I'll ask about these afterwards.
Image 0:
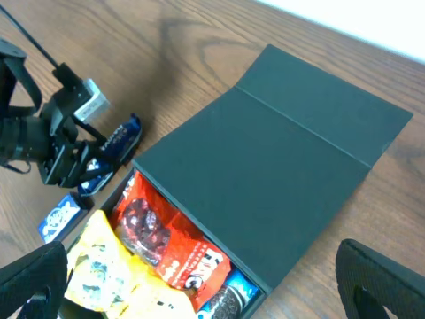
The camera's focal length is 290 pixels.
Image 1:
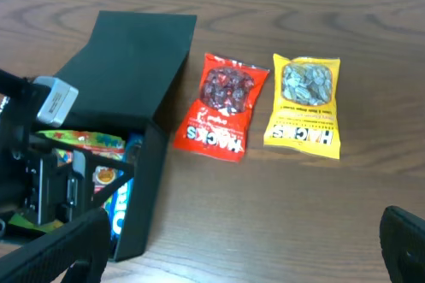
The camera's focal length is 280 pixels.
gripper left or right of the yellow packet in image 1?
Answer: left
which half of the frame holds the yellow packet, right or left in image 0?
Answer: left
